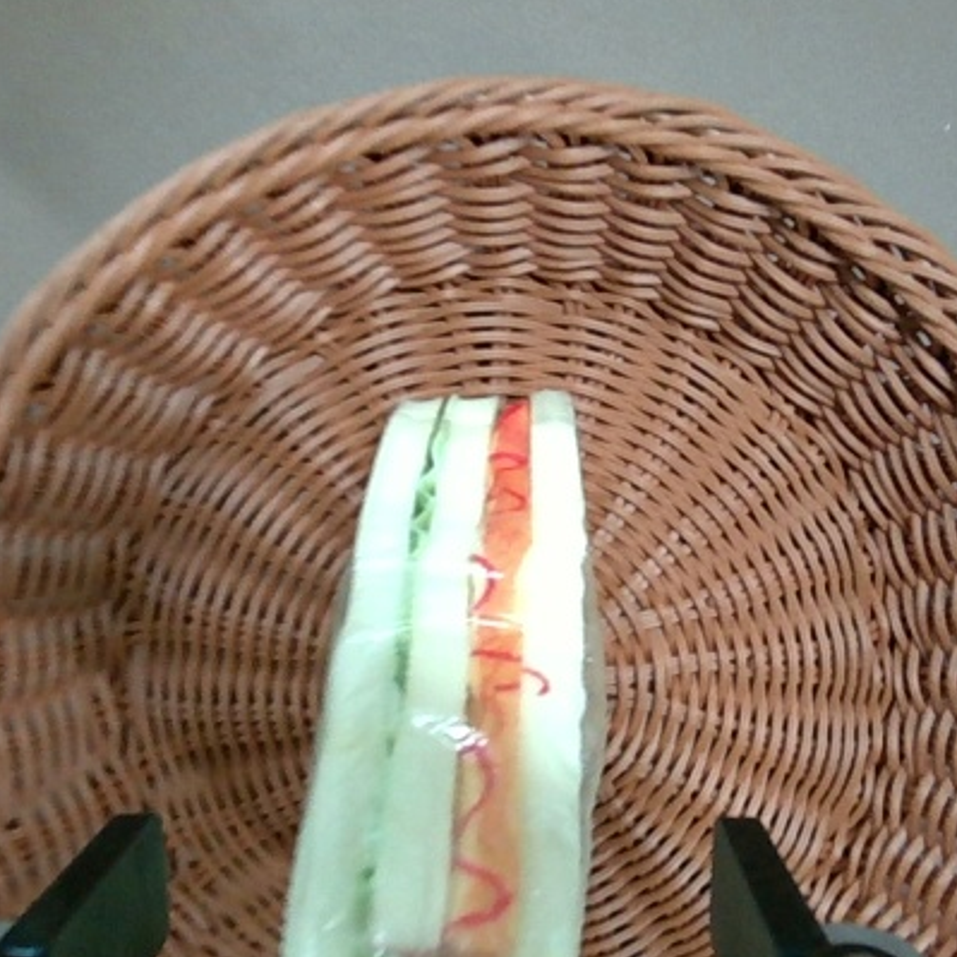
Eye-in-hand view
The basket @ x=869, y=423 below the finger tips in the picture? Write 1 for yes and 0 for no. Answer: 0
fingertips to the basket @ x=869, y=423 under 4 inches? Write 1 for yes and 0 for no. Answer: 0
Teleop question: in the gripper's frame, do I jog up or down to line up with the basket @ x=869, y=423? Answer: up
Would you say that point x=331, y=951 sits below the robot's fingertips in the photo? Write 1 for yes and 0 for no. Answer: 1
